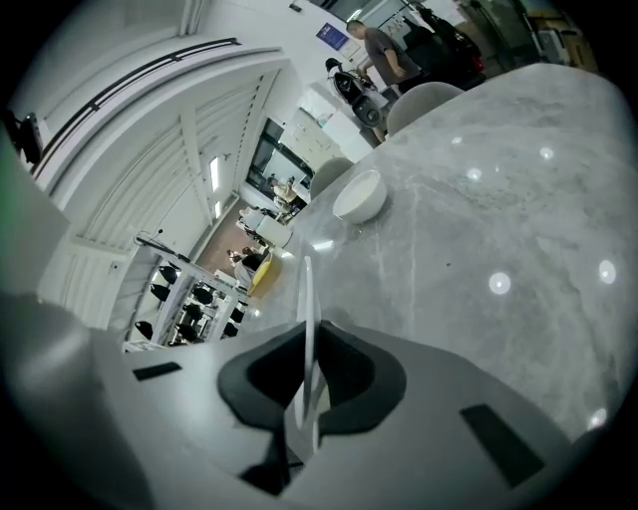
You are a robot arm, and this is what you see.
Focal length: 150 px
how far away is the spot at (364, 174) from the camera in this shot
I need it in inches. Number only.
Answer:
9.9
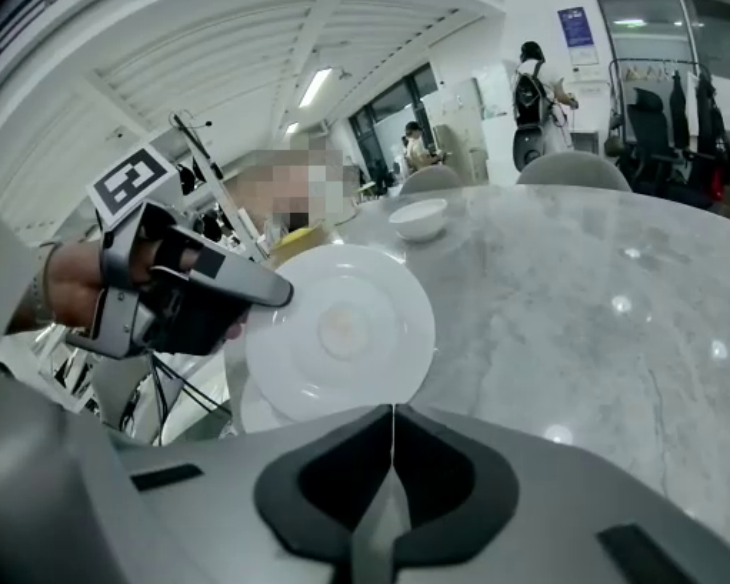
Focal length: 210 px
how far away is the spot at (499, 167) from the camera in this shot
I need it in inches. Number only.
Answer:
87.0
